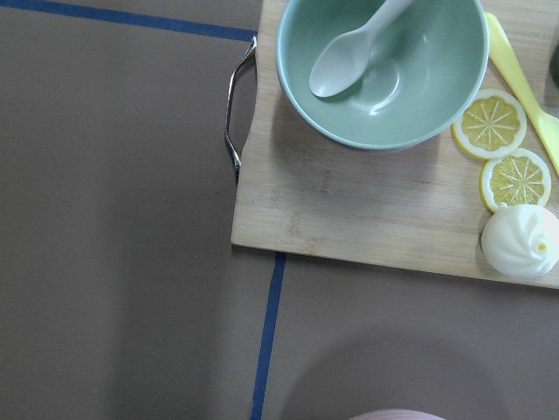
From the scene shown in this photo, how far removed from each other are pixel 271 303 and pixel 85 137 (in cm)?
21.3

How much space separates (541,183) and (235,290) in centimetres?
27.2

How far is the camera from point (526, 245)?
0.308 meters

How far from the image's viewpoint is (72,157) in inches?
13.65

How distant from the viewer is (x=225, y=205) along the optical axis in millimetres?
345

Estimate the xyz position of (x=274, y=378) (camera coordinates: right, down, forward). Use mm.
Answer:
(-5, 145, 345)

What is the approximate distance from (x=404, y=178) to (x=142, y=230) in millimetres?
226

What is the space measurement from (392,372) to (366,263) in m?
0.096

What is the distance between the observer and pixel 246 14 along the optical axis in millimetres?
345

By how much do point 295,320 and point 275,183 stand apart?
0.388 feet

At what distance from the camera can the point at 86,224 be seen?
1.138ft

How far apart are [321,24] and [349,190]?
5.11 inches

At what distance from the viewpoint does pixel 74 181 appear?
13.65 inches

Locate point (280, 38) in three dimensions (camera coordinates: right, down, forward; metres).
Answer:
(0.000, -0.114, 0.270)

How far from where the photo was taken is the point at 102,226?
347mm

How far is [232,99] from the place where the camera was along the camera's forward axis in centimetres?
34.6

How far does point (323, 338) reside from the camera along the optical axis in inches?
13.59

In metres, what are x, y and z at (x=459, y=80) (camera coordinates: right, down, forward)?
(0.123, -0.088, 0.277)
